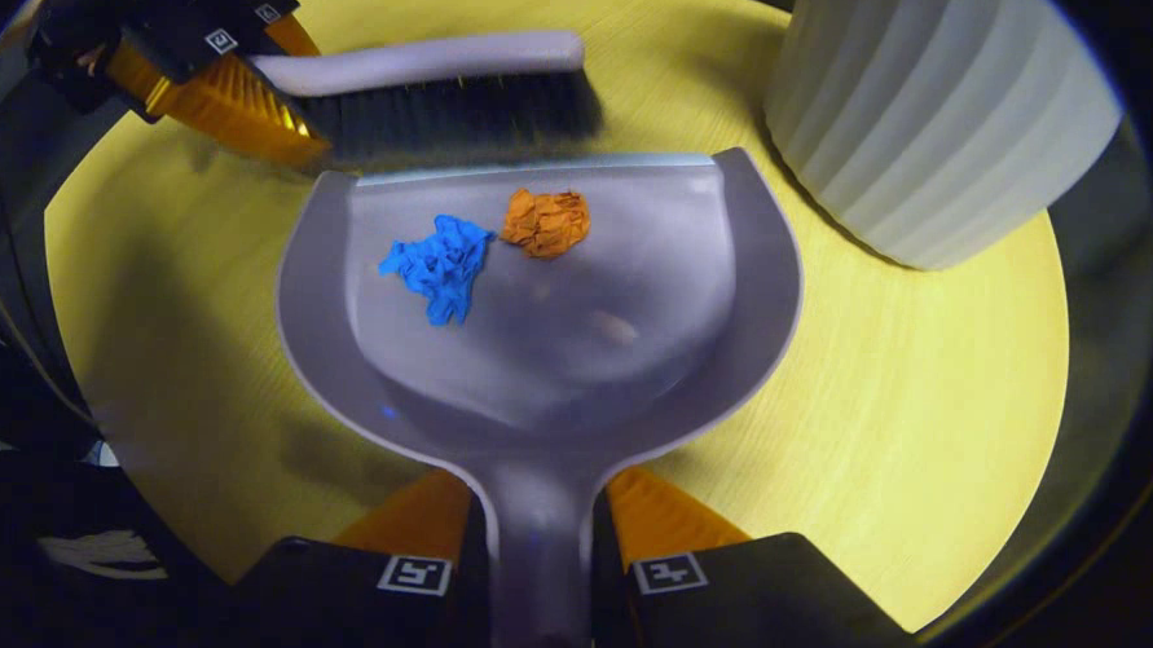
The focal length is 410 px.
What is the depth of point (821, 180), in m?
0.154
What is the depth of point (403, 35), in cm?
29.6
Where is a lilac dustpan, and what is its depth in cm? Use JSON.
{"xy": [557, 369], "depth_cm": 15.2}
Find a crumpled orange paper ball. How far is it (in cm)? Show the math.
Pixel: (545, 221)
Edge pixels: (504, 223), (591, 226)
Span in pixels = √((591 − 504)² + (226 − 223)²) = 87 px
Real span ≈ 3.7 cm
Distance from the camera = focal length × real span / span in pixels = 410 × 3.7 / 87 = 17.4 cm
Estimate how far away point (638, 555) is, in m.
0.072
